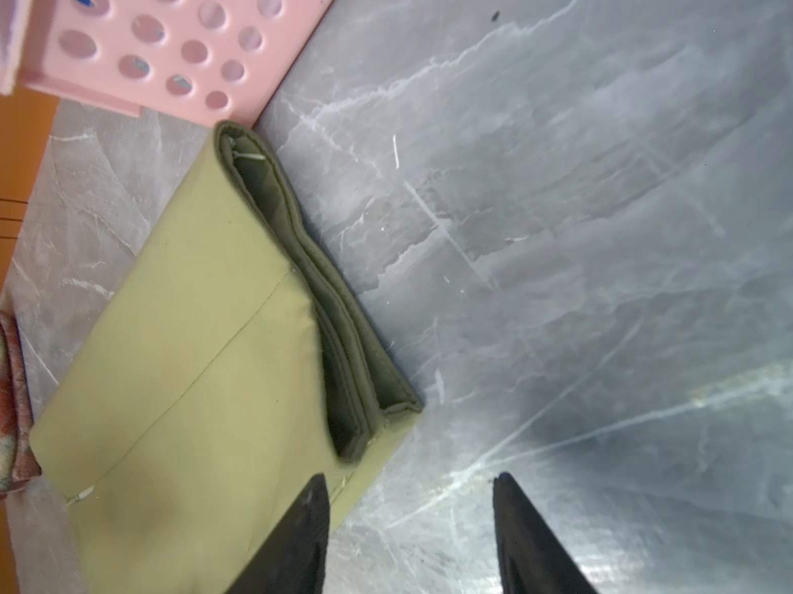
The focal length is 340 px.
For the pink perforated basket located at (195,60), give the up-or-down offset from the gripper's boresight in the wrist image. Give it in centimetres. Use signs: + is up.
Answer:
10.4
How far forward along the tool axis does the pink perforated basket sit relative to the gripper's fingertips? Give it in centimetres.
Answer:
9.4
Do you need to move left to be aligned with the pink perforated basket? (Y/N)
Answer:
Y
